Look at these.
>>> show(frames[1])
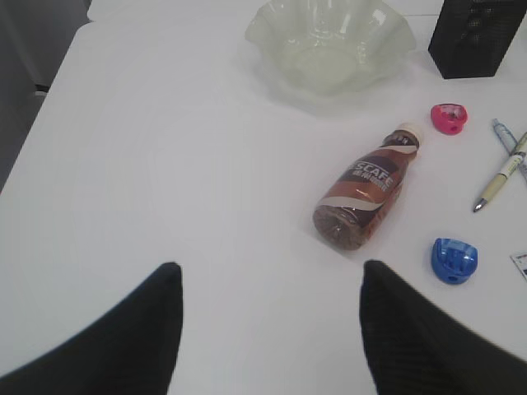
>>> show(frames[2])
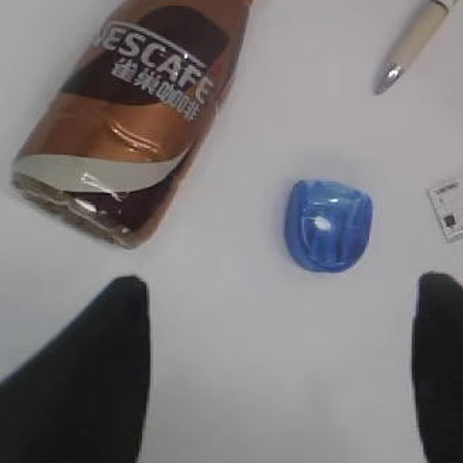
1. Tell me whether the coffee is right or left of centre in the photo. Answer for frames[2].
Left.
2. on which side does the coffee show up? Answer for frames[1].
Right.
